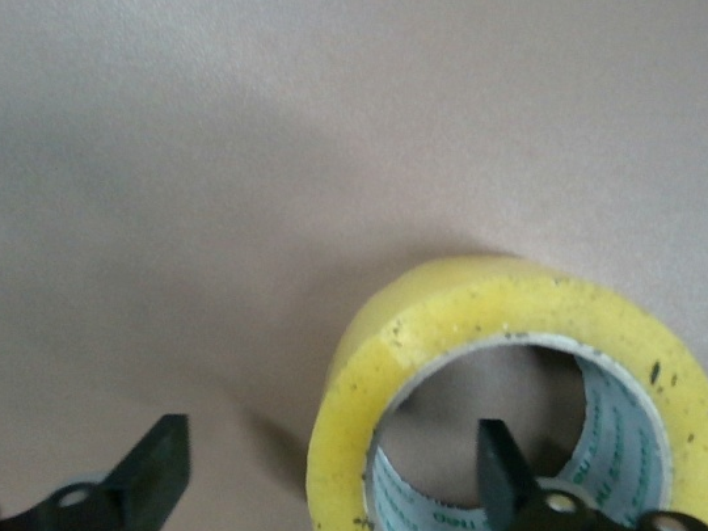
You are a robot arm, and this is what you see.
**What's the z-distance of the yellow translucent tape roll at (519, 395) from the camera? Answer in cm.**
The yellow translucent tape roll at (519, 395) sits about 17.2 centimeters away.

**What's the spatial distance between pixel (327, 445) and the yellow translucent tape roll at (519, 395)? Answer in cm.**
That's roughly 7.9 centimeters.

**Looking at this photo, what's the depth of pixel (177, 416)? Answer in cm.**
15.0 centimeters or so.

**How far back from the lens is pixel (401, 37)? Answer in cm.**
Maybe 16.1 centimeters.

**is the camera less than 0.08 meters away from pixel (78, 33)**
no

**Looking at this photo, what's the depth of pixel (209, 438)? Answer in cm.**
It's roughly 18.1 centimeters from the lens.

